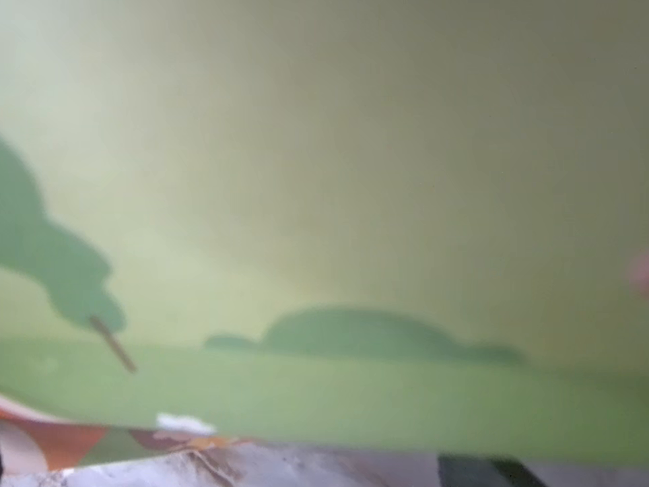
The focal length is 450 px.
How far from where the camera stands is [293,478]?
0.171 m

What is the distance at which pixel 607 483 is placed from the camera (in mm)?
157

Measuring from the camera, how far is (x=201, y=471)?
178 millimetres

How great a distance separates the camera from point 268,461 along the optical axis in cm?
17.6

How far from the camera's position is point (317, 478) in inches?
6.69

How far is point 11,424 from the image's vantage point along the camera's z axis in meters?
0.088

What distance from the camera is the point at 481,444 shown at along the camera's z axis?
0.299ft

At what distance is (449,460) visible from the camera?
4.10 inches

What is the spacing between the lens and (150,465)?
0.598 ft
